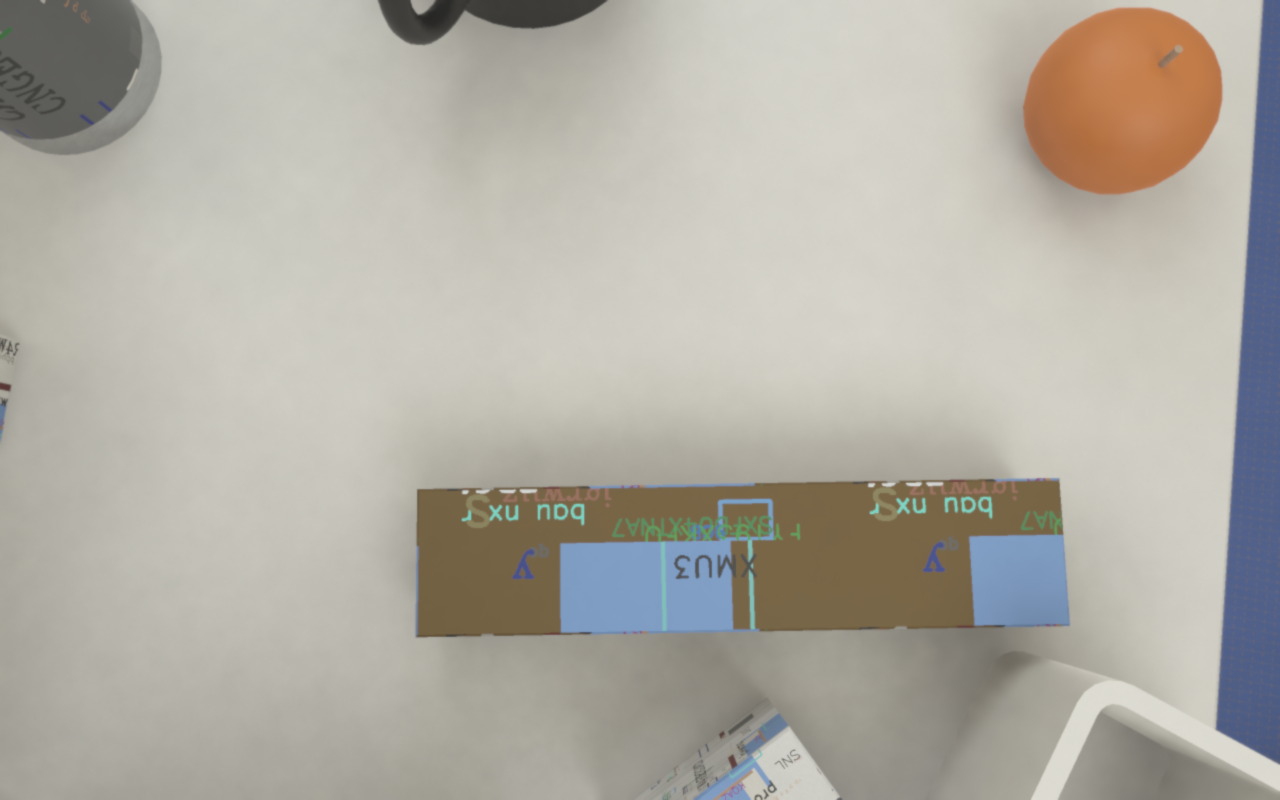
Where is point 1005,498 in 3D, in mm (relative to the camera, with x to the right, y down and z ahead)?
(116, 31, 318)

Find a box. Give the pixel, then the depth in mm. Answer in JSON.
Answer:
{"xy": [740, 557], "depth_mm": 316}

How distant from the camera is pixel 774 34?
37.8 centimetres

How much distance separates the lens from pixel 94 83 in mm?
344

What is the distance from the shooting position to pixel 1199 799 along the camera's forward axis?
315 millimetres

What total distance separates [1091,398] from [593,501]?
0.184 metres

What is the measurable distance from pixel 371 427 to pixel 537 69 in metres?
0.146

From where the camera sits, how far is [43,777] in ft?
1.126

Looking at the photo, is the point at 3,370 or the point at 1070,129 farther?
the point at 3,370

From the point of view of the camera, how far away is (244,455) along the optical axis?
35.8 centimetres

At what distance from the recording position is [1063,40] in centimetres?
33.5

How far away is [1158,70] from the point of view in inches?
12.45

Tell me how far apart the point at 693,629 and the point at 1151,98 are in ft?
0.721

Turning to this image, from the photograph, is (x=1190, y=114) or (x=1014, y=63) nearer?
(x=1190, y=114)

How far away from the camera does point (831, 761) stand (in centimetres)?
34.3

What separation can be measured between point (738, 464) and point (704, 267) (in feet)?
0.238

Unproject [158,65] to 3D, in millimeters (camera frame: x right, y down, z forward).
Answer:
(-179, -124, 375)
